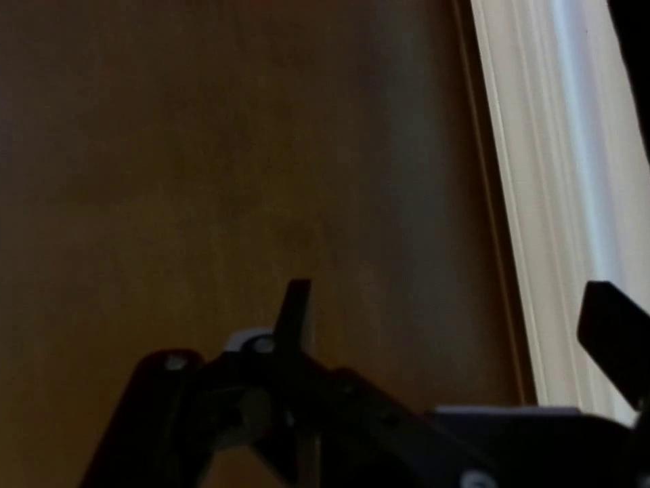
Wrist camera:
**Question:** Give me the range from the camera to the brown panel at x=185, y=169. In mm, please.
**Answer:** 345 mm

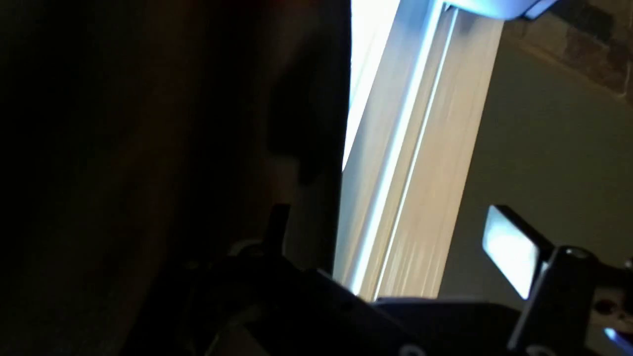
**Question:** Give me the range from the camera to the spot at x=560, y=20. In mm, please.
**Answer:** 404 mm

